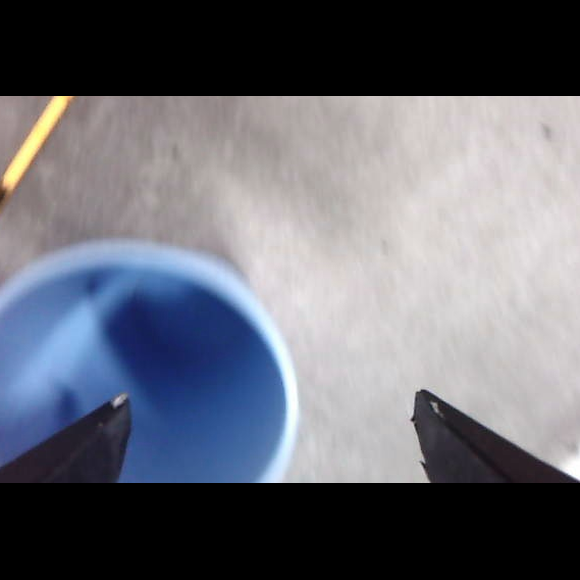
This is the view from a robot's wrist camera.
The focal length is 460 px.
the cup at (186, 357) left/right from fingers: Left 43 millimeters.
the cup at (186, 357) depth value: 224 millimeters.
